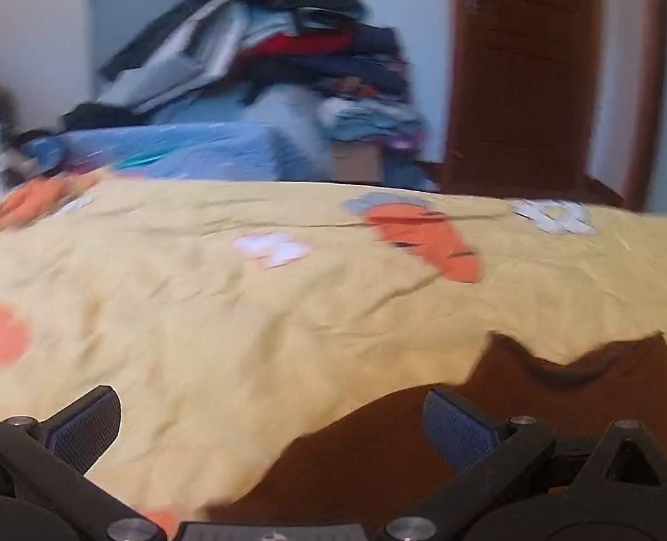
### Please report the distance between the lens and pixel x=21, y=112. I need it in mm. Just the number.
2095

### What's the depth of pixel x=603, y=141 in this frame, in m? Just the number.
2.254

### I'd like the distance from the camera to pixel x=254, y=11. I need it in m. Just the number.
1.563

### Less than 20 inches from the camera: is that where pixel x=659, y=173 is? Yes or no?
No.

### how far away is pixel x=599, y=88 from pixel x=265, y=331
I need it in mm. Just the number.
2656

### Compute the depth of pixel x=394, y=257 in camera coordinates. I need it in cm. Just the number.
42.6

